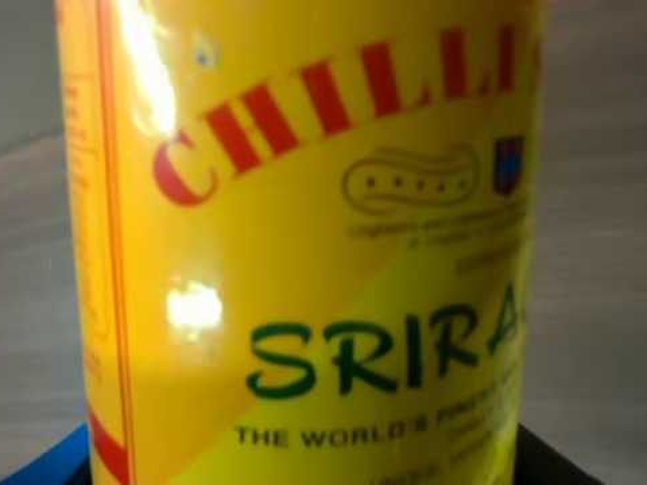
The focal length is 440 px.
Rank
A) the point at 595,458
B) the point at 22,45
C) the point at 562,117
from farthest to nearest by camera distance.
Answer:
the point at 22,45 → the point at 562,117 → the point at 595,458

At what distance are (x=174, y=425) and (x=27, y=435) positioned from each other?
1.145 ft

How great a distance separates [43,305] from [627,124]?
0.388 metres

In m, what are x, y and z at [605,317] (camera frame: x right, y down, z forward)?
(0.117, 0.031, 0.185)

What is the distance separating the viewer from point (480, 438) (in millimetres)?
61

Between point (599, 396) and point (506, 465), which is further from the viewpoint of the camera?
point (599, 396)

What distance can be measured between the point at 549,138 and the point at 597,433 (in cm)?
12.8

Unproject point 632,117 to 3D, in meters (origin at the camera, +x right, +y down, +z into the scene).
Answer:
(0.134, -0.054, 0.193)

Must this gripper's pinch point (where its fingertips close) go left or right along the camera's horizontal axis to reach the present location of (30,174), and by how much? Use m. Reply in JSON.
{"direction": "left", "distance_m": 0.250}

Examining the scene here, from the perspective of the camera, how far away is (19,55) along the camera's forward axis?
27.3cm

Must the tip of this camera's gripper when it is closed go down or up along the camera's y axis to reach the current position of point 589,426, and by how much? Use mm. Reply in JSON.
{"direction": "down", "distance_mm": 40}

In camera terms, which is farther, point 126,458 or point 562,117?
point 562,117

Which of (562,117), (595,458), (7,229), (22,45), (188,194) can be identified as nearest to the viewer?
(188,194)

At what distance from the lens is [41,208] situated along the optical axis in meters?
0.352

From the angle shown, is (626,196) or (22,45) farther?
(22,45)

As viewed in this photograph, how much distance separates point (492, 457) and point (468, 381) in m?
0.015

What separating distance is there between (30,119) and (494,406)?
41.7 cm

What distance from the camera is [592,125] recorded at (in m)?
0.199

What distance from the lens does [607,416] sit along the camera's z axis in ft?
0.587

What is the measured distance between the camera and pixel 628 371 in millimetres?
179

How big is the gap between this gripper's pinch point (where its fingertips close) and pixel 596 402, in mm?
147

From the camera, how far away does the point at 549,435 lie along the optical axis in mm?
186

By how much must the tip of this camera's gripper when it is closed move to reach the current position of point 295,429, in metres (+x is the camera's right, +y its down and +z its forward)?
(0.001, -0.012, -0.042)

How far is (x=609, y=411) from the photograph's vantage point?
179mm

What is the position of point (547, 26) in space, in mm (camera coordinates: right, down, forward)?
(108, -104, 213)

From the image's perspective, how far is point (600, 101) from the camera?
199 millimetres

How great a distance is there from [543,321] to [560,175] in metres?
0.066
